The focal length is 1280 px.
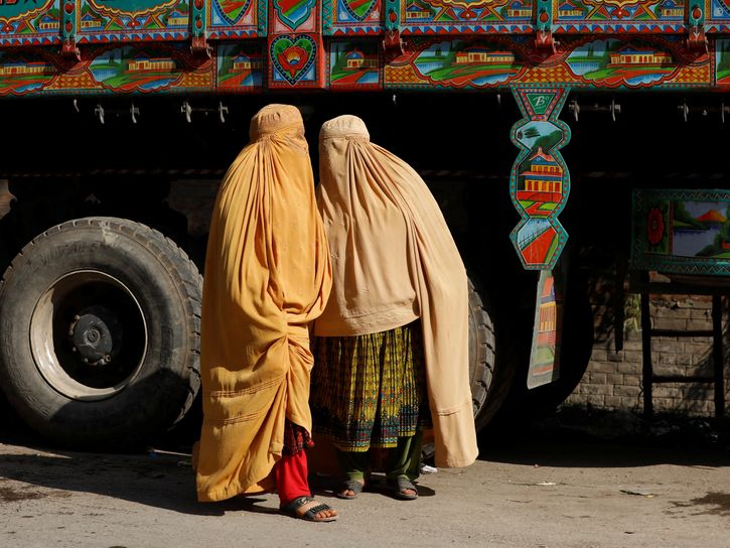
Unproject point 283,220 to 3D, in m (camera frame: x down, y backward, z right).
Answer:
(-0.22, -5.23, -0.33)

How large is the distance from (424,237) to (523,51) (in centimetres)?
121

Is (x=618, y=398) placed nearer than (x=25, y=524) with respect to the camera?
No

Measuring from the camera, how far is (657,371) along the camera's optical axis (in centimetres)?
859

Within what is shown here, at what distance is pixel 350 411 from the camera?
555cm

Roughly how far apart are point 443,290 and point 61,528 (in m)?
1.87

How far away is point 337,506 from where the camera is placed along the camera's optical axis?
5.47 metres

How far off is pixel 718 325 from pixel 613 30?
6.83 ft

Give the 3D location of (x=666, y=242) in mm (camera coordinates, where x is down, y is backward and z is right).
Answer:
(-155, -6279, 1475)

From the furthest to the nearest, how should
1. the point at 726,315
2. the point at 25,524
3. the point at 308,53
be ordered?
the point at 726,315 → the point at 308,53 → the point at 25,524

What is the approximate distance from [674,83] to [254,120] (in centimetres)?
203

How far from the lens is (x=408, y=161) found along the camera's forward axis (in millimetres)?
6960

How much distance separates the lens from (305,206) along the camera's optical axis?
17.6ft

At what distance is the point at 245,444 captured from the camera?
5.15 m

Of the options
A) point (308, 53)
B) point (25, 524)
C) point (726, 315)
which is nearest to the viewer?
point (25, 524)

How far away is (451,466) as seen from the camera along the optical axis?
560cm

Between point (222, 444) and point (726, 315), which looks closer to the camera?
point (222, 444)

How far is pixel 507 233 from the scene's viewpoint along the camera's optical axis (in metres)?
7.00

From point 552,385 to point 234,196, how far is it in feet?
11.1

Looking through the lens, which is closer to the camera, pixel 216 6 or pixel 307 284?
pixel 307 284

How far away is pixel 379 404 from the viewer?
5578mm

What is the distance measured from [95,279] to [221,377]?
1.99 m

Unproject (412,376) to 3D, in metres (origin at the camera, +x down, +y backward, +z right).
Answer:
(0.45, -5.60, 0.21)
